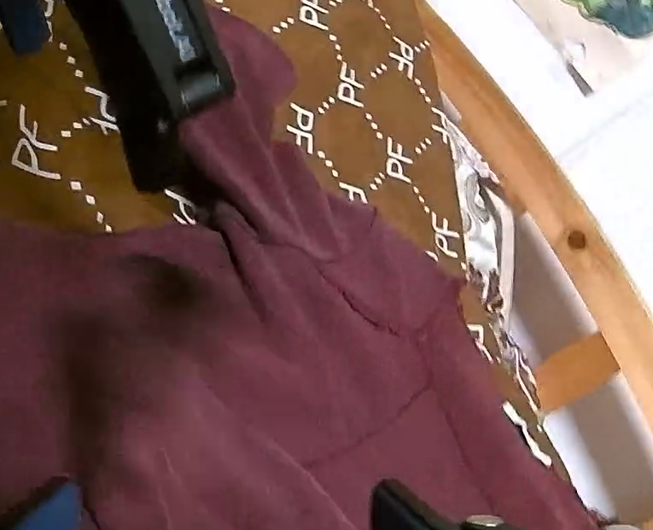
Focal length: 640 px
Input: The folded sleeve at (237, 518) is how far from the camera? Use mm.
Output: Roughly 217 mm.
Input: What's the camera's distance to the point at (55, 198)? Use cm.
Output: 24.9 cm or so.
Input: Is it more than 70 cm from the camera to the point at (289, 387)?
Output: No.
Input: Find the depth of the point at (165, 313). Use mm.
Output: Somewhere near 257 mm.
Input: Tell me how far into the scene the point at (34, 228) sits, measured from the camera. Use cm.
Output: Its depth is about 22.4 cm.
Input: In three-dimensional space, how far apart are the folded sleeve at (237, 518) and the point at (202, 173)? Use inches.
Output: Looks like 7.2 in.
